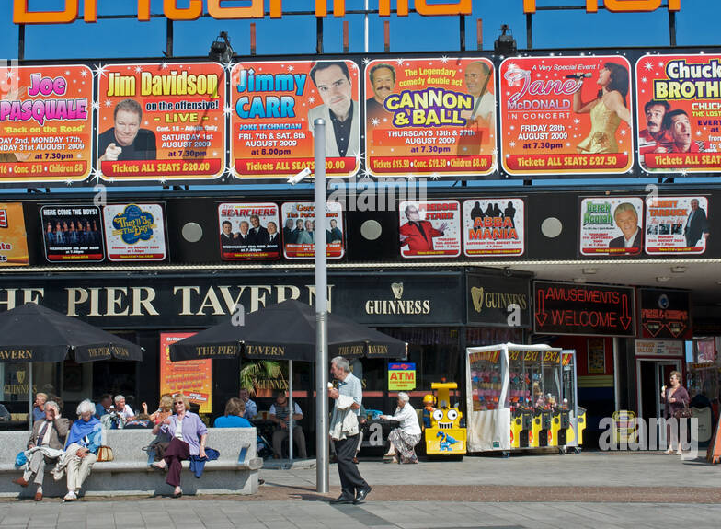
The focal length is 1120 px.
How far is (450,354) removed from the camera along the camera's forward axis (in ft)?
80.6

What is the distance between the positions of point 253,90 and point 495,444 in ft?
30.4

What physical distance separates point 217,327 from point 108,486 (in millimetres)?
3926

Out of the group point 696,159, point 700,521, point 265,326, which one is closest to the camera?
point 700,521

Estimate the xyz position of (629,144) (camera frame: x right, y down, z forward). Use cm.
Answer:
(576, -256, 2393)

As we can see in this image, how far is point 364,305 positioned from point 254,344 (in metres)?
6.57

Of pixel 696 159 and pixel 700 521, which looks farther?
pixel 696 159

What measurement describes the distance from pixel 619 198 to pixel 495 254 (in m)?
2.92

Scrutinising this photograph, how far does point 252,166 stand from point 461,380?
642 centimetres

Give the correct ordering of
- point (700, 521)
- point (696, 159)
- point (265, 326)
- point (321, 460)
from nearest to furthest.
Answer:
point (700, 521) → point (321, 460) → point (265, 326) → point (696, 159)

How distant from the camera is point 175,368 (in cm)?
2483

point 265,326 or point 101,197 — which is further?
point 101,197

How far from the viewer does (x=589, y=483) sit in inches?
686

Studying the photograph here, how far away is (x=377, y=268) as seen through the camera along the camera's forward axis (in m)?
24.5

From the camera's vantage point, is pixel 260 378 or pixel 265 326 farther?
pixel 260 378

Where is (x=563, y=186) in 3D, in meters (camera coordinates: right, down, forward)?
(4.34, -1.67, 23.92)

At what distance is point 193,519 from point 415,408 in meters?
12.3

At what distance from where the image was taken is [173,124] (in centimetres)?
2430

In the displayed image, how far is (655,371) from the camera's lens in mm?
29898

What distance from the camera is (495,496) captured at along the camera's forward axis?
1521 centimetres

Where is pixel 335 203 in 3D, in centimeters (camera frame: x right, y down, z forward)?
(-54, -130, 2400)

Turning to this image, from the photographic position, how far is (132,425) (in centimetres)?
1861

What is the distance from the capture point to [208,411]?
24.6m
